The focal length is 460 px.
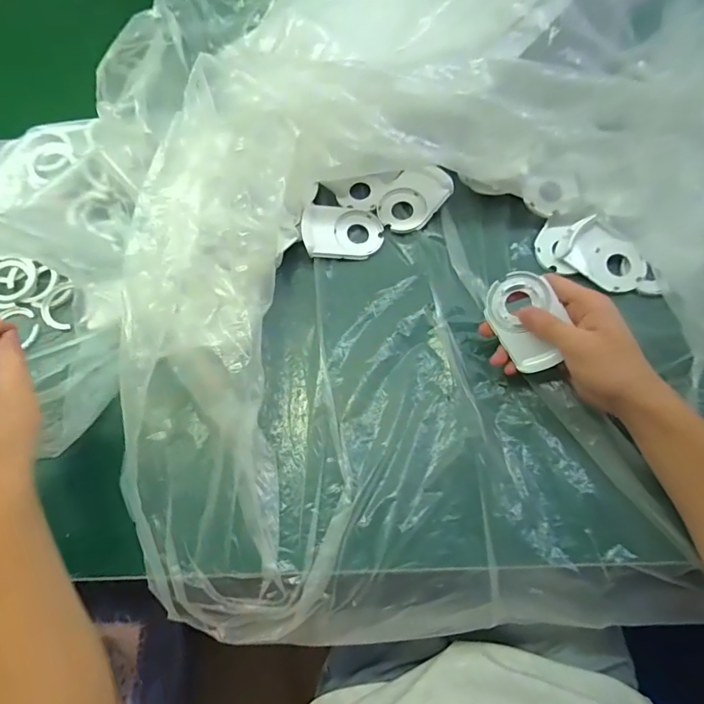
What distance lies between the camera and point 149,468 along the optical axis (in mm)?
383

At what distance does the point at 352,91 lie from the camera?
1.287ft

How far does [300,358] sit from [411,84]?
26.0 cm

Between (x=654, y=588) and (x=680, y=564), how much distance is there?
0.094 ft

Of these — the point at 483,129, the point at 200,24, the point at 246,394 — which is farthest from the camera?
the point at 200,24

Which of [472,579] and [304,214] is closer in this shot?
[472,579]

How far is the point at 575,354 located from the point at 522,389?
0.067 m

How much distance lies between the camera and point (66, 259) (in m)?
0.407

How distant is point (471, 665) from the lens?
15.86 inches

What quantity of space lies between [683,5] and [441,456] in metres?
0.492

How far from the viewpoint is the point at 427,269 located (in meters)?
0.458

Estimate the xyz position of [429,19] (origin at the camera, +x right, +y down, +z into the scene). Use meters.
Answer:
(0.068, -0.291, 0.399)

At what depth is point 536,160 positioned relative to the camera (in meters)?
0.457

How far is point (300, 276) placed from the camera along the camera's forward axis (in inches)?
18.56

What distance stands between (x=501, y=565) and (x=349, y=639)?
0.136 metres

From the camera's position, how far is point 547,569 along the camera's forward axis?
35.4cm

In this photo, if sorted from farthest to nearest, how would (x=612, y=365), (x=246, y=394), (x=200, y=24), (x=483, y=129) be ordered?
(x=200, y=24) → (x=483, y=129) → (x=246, y=394) → (x=612, y=365)

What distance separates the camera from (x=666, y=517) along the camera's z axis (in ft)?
1.192

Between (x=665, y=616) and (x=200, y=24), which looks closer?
(x=665, y=616)

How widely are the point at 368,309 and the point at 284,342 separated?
0.289 feet

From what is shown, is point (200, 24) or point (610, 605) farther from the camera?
point (200, 24)

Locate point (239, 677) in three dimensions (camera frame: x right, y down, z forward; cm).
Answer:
(-26.4, 76.4, 106.8)

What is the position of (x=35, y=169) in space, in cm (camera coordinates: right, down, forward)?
(-33.2, -19.1, 47.8)
